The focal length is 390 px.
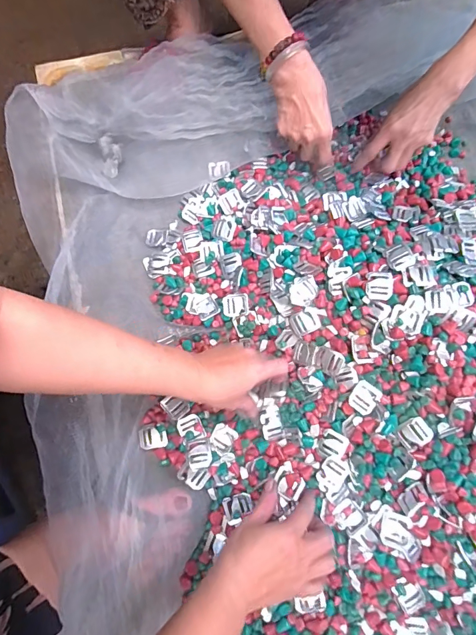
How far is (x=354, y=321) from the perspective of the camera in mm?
473

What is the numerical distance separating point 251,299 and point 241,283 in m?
0.03

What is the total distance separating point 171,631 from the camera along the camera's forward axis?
0.32 metres

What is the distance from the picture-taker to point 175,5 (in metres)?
0.58

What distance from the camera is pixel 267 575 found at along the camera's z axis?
0.36 metres

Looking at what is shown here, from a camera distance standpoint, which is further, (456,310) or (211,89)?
(211,89)

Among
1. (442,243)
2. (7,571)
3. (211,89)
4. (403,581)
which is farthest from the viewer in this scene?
(211,89)

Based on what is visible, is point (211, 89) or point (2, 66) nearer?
point (211, 89)

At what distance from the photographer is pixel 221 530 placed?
0.45 metres

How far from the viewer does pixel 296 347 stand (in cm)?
51.8

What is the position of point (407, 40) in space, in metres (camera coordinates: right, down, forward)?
(0.246, -0.404, 0.563)

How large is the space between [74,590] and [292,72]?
620mm

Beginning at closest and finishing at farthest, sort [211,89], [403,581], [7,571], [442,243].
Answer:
[7,571]
[403,581]
[442,243]
[211,89]

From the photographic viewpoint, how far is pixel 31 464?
63.2cm

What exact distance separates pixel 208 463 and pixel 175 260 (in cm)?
28.7

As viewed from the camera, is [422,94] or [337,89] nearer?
[422,94]

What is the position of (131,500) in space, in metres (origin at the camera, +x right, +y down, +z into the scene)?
(-0.122, 0.209, 0.441)

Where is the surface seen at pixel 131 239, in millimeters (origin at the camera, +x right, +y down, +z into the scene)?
(-165, -121, 597)

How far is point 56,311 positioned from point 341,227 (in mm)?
377

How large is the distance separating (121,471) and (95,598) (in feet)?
0.41

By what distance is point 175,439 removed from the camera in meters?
0.49

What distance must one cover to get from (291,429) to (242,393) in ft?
0.30

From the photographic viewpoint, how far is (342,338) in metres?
0.48
